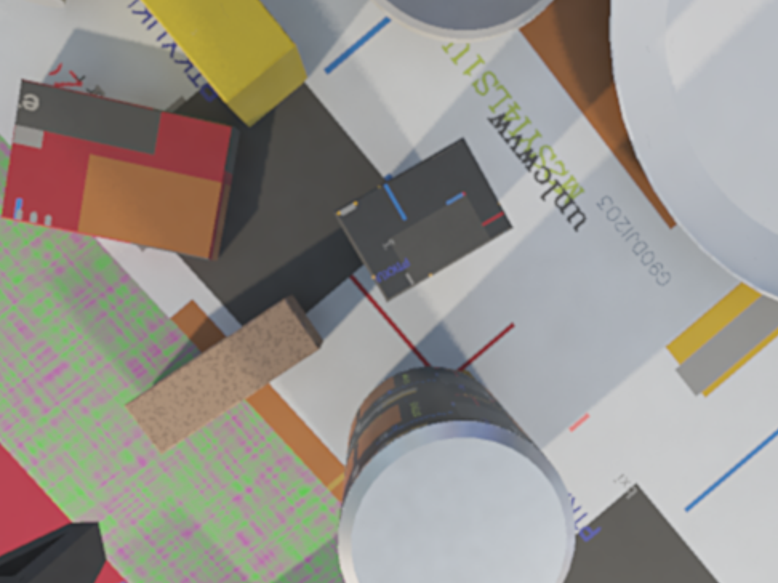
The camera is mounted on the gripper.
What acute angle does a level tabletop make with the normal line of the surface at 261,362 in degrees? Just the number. 90
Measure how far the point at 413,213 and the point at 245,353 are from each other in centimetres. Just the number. 11.4
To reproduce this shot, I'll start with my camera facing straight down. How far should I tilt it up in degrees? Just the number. 4
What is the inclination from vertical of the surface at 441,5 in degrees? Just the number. 60
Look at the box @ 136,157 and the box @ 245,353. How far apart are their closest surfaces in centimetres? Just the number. 3.0
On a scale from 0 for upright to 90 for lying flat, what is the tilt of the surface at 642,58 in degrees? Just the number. 65
